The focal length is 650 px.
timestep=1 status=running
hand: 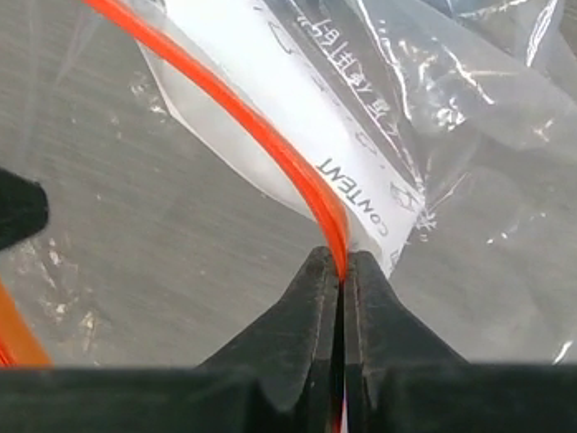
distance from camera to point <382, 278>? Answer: Around 12.2 cm
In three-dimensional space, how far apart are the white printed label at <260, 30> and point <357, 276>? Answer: Around 7.3 cm
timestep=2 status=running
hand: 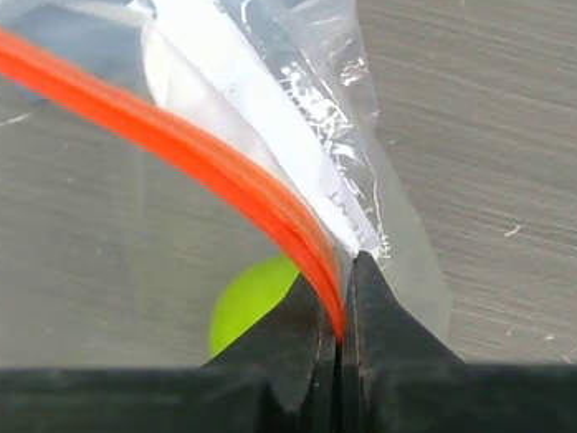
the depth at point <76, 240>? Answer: Around 41.9 cm
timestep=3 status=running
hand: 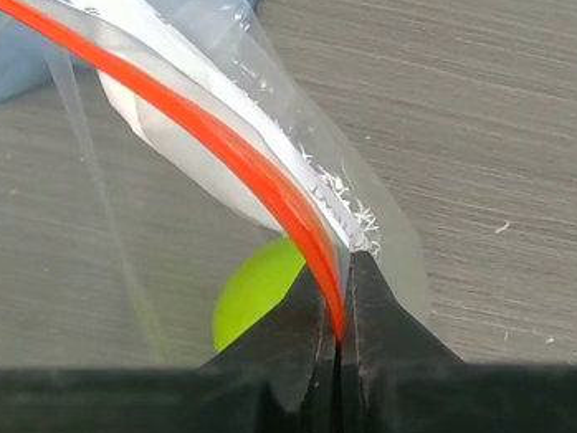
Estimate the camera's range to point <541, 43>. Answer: Around 45.0 cm
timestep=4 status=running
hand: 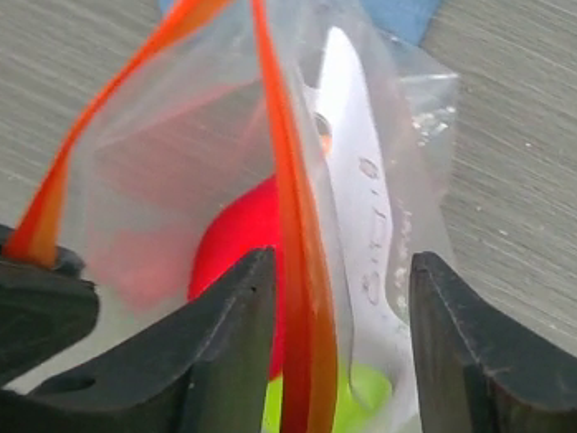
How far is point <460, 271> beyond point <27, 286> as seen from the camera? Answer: Around 27.4 cm
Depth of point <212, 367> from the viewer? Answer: Around 8.5 cm
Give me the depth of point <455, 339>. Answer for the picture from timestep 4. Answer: Around 9.0 cm
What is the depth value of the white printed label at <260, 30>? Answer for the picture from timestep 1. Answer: Around 16.3 cm
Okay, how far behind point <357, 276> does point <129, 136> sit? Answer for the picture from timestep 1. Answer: Around 25.4 cm
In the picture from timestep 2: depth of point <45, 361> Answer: Around 39.3 cm
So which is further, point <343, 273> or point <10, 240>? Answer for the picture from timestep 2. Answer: Point <10, 240>
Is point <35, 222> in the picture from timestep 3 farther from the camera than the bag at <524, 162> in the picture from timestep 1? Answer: Yes
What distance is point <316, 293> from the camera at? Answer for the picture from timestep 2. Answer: Around 11.4 cm
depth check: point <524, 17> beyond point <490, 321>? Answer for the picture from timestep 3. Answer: Yes
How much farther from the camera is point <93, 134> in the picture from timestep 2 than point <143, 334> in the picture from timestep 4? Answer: 34.7 cm
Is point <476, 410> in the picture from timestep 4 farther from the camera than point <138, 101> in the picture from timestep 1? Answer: No
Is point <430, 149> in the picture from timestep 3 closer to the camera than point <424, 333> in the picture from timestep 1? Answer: No
